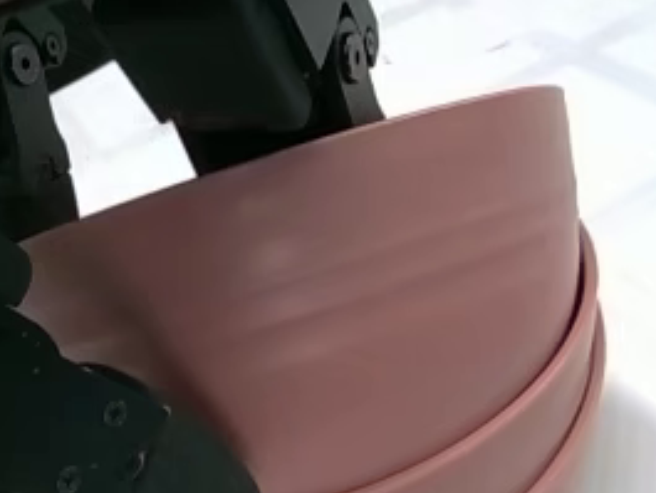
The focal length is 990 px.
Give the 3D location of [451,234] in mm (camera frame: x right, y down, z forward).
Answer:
(17, -2, 140)

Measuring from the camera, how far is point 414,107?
0.38m

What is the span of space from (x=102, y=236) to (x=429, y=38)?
1.037 feet

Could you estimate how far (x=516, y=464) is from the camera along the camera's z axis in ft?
0.56

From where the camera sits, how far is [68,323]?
134 millimetres

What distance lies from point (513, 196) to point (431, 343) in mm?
25

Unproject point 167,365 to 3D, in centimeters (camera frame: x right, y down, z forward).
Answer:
(-2.2, 1.6, 13.6)

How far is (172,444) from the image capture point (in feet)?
0.40

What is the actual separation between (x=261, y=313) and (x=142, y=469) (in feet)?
0.09

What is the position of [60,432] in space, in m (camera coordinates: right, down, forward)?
(-0.029, 0.020, 0.106)

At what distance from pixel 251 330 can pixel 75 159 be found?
11.94 inches

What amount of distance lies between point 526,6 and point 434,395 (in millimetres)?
310

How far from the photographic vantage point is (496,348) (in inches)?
6.18

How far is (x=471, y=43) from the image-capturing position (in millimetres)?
413

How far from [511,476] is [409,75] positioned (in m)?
0.26

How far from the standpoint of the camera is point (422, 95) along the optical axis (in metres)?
0.39

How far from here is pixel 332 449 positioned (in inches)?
5.87

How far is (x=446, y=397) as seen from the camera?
0.15 metres
